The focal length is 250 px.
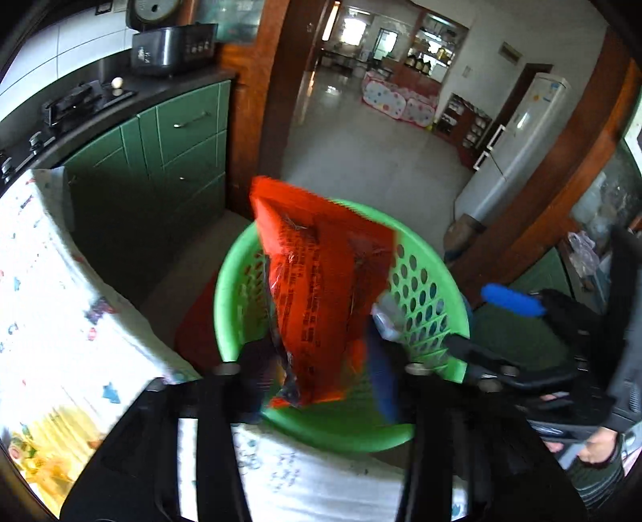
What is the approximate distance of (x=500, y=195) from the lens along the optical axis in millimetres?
1269

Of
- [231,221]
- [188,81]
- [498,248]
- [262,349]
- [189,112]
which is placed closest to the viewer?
[262,349]

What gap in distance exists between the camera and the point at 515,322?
762 millimetres

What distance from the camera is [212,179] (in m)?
0.915

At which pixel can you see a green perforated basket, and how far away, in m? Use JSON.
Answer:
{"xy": [226, 281], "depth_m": 0.200}

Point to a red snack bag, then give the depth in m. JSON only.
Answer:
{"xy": [321, 281], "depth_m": 0.115}

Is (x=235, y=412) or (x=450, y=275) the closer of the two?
(x=235, y=412)

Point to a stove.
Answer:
(72, 105)

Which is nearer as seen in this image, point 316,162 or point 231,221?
point 231,221

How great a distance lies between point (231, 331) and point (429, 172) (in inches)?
100.74

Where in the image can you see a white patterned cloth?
[60,301]

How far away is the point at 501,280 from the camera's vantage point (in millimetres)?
876

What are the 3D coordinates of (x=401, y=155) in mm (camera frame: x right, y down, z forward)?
(796, -1066, 2293)

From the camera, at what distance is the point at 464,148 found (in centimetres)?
307.9

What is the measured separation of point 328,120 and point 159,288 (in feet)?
7.610

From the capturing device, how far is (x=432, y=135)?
3232mm

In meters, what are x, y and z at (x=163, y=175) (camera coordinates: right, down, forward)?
(-0.510, -0.268, 0.638)

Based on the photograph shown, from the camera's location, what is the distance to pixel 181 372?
138 mm

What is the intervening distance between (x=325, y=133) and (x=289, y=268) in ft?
7.677

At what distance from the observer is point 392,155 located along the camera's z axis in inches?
86.97

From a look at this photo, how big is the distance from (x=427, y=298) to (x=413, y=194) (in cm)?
177.8
